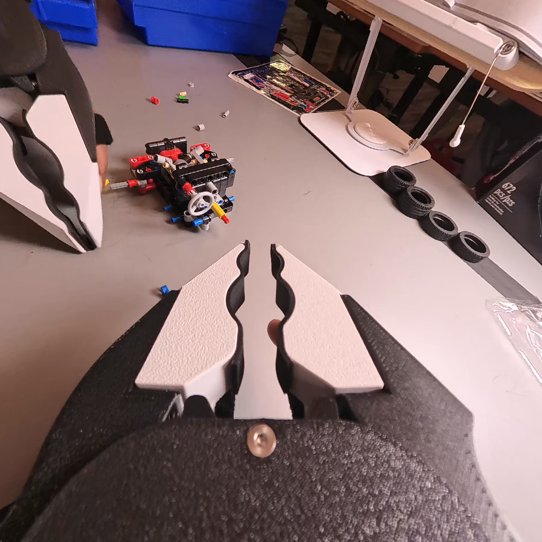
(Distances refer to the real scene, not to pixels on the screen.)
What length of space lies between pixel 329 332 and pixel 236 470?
4.5 centimetres

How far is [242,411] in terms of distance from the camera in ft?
0.539

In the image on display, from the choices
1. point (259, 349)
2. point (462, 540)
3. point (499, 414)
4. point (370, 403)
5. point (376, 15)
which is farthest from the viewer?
point (376, 15)

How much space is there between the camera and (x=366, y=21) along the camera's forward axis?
4.516 ft

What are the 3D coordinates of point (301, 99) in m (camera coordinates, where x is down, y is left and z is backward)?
(-0.325, -0.057, -0.465)

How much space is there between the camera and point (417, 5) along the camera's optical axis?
0.915 feet

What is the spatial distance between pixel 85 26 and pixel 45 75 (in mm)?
337

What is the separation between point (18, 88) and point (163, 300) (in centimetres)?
18.4

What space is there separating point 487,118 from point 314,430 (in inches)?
72.25

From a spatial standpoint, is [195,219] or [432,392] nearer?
[432,392]

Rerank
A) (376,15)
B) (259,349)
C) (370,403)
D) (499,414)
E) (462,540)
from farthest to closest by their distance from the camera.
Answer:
1. (376,15)
2. (499,414)
3. (259,349)
4. (370,403)
5. (462,540)

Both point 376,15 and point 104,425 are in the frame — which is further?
point 376,15

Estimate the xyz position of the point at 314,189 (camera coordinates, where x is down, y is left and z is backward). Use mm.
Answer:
(-107, -56, -322)

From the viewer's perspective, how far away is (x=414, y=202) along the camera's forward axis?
12.82 inches

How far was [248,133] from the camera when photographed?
0.352 m

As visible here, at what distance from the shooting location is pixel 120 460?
4.6cm

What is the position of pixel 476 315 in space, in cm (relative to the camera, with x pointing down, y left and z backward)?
(4.7, -22.0, -27.3)

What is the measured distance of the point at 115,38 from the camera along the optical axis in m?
0.407

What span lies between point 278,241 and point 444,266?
207 mm

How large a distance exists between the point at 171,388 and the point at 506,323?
13.86 inches

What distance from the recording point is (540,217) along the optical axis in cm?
35.4

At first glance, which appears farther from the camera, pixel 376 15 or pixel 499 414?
pixel 376 15

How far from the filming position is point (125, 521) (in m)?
0.039
